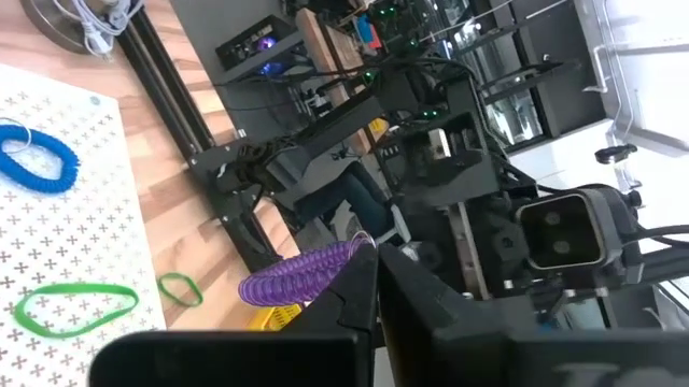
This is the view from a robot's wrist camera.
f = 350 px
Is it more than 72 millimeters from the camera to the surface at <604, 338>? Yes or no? No
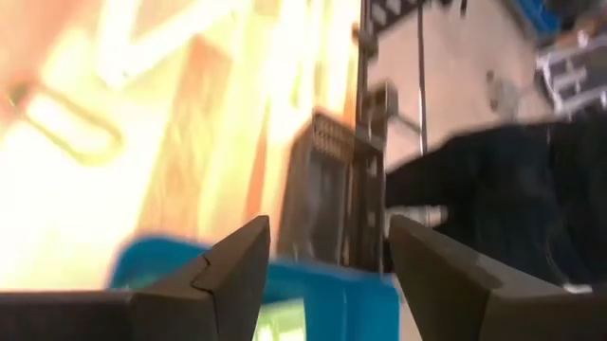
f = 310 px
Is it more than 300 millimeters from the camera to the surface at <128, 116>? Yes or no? No
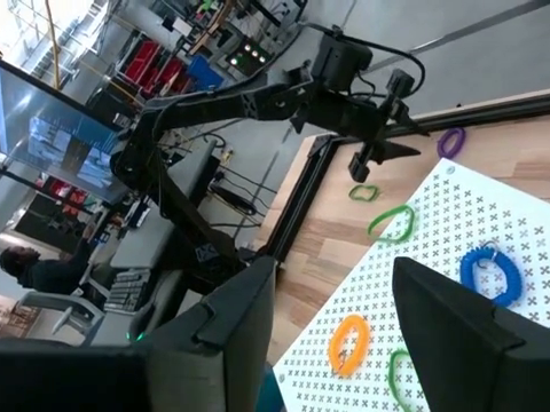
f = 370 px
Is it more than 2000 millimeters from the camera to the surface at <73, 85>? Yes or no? Yes
